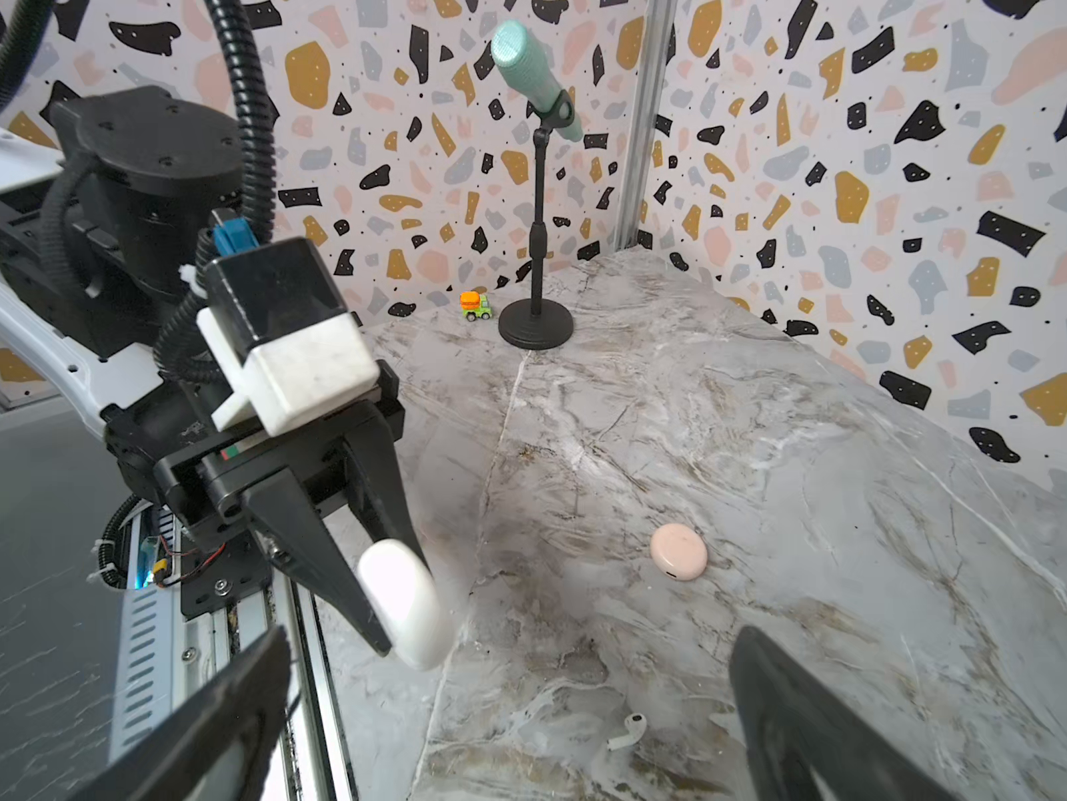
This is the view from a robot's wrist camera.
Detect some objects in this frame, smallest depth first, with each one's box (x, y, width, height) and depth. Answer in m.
round pink case: [650, 523, 57, 58], 0.408 m
mint green cylinder: [491, 21, 92, 121], 0.416 m
black microphone stand: [498, 89, 76, 261], 0.676 m
toy truck: [460, 291, 32, 30], 0.693 m

